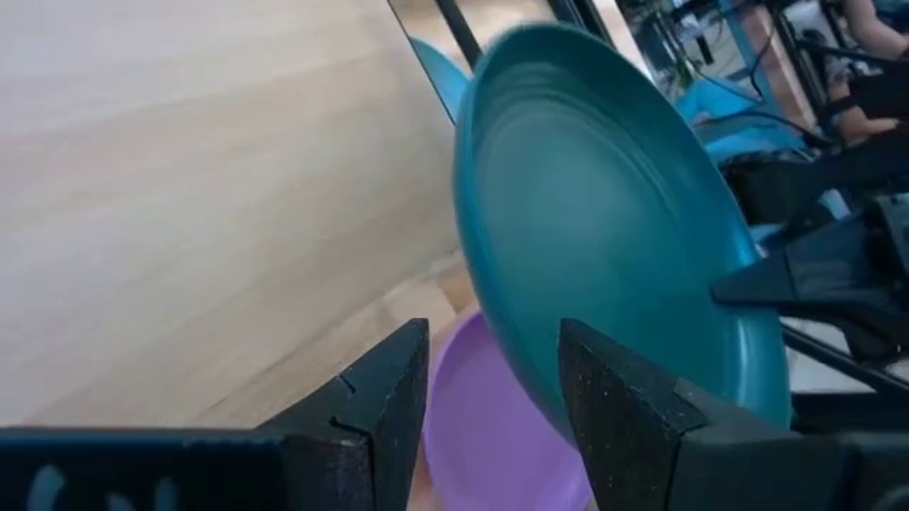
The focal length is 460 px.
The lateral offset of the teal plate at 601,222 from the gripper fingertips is 5.6 cm right.
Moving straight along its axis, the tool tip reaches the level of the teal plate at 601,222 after 11.1 cm.
